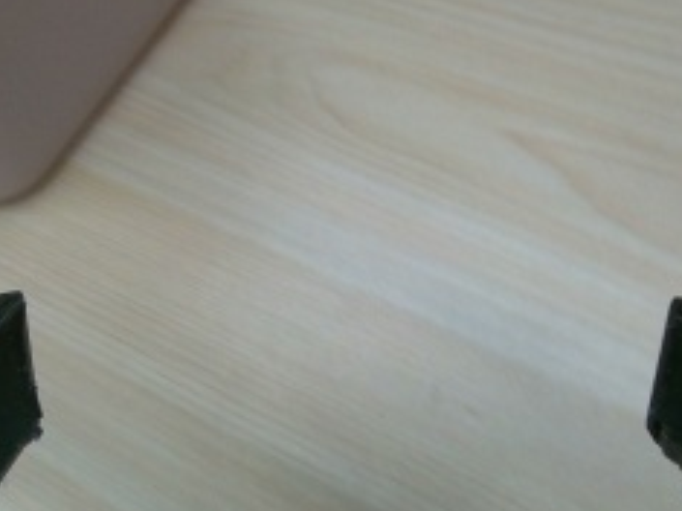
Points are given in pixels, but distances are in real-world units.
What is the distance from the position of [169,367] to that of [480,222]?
0.10 meters

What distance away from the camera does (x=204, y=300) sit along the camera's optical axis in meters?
0.18

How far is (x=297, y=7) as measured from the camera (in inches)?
9.28

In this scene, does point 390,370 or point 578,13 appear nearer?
point 390,370

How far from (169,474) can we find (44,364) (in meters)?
0.05

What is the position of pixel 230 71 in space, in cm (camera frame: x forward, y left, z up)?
(22.1, 3.9, 6.5)

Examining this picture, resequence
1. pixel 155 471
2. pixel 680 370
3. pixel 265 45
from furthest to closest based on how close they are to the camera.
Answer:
pixel 265 45 → pixel 155 471 → pixel 680 370

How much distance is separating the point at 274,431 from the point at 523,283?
0.08 meters

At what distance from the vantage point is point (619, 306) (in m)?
0.17

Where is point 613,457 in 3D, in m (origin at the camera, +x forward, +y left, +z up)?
(0.156, -0.065, -0.049)

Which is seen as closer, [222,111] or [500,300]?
[500,300]

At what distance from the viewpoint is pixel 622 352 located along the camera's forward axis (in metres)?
0.17

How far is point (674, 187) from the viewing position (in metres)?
0.19

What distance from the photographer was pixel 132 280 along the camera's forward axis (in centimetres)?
18.1

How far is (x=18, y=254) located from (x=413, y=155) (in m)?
0.13

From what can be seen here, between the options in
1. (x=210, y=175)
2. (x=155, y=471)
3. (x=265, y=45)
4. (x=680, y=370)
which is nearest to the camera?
(x=680, y=370)

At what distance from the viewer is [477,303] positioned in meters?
0.18

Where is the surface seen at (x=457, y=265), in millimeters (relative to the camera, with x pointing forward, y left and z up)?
(182, -32, -3)

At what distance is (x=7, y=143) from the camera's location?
17.3 centimetres

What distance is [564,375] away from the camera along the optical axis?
6.52 inches

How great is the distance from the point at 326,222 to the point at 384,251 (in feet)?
0.06

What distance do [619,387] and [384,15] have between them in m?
0.15
